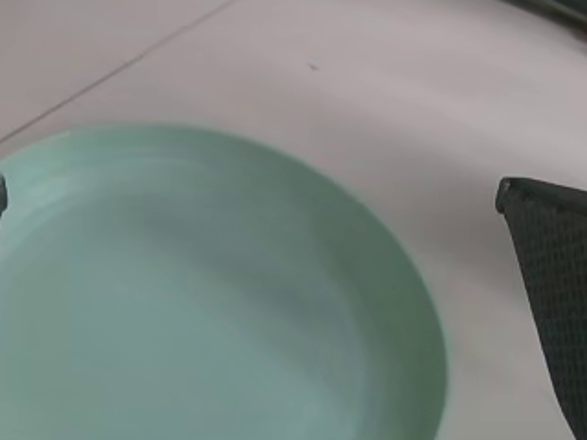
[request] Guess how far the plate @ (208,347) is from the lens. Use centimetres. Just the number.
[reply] 27.5
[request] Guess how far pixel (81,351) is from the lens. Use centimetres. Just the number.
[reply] 25.7
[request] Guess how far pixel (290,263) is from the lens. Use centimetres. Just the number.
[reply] 31.5
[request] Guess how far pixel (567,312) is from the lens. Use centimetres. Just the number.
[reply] 9.4
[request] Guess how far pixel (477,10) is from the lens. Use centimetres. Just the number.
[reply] 58.6
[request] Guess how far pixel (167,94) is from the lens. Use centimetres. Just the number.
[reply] 38.9
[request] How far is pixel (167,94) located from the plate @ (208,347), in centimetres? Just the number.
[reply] 16.7
